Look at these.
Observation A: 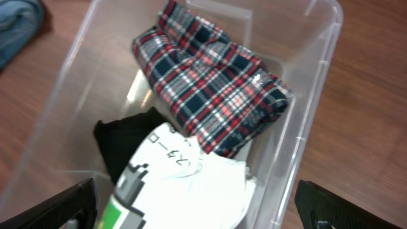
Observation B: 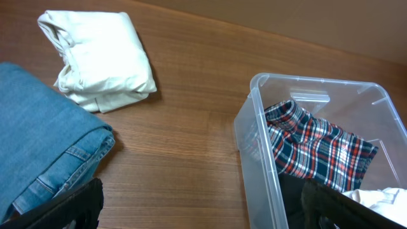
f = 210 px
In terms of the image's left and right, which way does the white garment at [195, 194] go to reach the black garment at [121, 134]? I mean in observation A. Left
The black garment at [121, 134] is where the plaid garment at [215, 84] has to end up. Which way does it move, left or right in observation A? Left
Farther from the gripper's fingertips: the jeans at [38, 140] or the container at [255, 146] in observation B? The jeans
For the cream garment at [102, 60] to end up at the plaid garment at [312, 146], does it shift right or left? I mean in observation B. Right
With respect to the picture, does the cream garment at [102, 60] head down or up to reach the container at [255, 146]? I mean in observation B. Down
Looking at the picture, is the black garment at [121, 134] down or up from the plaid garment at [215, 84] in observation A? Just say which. Down
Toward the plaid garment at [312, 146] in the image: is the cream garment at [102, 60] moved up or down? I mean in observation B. Down
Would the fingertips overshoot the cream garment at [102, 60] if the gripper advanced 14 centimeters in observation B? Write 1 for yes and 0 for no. 0
